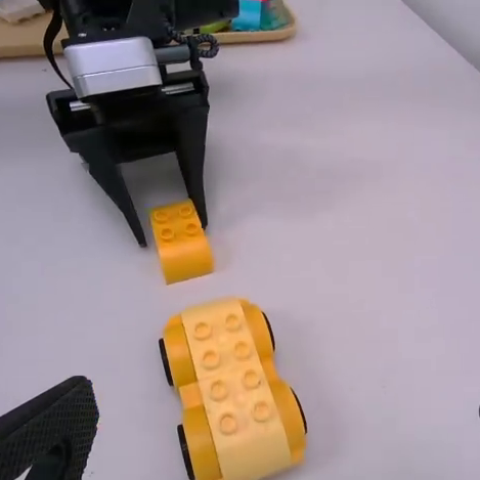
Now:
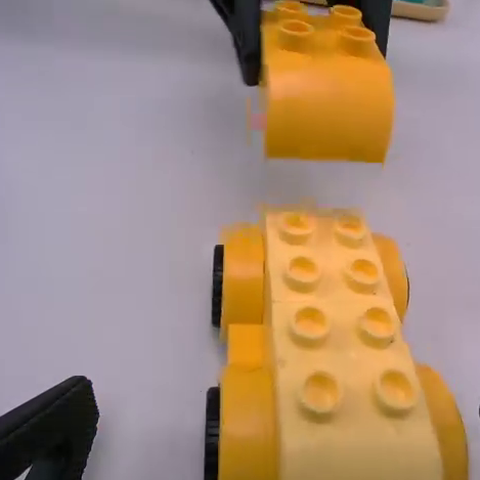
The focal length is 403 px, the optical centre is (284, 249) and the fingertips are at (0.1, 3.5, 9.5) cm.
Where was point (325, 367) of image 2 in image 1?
[229, 409]
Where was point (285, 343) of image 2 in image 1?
[208, 401]
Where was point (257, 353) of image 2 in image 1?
[197, 401]
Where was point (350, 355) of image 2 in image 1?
[240, 399]
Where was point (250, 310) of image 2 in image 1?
[188, 376]
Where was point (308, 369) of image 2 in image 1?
[221, 413]
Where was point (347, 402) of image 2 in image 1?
[241, 423]
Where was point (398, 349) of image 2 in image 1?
[263, 387]
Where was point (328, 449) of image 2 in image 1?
[236, 447]
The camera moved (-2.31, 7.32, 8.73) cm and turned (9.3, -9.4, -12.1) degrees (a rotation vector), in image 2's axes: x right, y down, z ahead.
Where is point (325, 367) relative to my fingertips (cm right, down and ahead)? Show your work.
Same point in image 1: (229, 409)
Lens distortion: small
Corrected for the turn = (229, 409) rotated by (-9.3, 9.4, 12.1) degrees = (252, 477)
Parallax in y = 477 - 367 = 110 px
Pixels from centre = 477 - 249 = 228 px
Depth = (focal length * move down - pixels from centre * move ahead) / parallax = (403 * 7.32 - 228 * 8.73) / 110 = (2949.96 - 1990.44) / 110 = 959.52 / 110 = 8.7 cm
Right of the camera = (x - centre x) * depth / focal length = (325 - 284) * 8.7 / 403 = 0.9 cm
Down from the camera = (y - centre y) * depth / focal length = (367 - 249) * 8.7 / 403 = 2.5 cm
From the fingertips = (right, down, depth) - fingertips = (0.9, 2.5, 8.7) - (0.1, 3.5, 9.5) = (0.8, -1.0, -0.8) cm
Between the fingers? maybe
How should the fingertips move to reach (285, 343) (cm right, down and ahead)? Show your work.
Same point in image 1: (208, 401)
Lens distortion: small
Corrected for the turn = (208, 401) rotated by (-9.3, 9.4, 12.1) degrees = (233, 462)
Parallax in y = 462 - 343 = 119 px
Pixels from centre = 462 - 249 = 213 px
Depth = (focal length * move down - pixels from centre * move ahead) / parallax = (403 * 7.32 - 213 * 8.73) / 119 = (2949.96 - 1859.49) / 119 = 1090.47 / 119 = 9.2 cm
Right of the camera = (x - centre x) * depth / focal length = (285 - 284) * 9.2 / 403 = 0.0 cm
Down from the camera = (y - centre y) * depth / focal length = (343 - 249) * 9.2 / 403 = 2.1 cm
From the fingertips = (right, down, depth) - fingertips = (0.0, 2.1, 9.2) - (0.1, 3.5, 9.5) = (-0.1, -1.4, -0.3) cm
Between the fingers? maybe
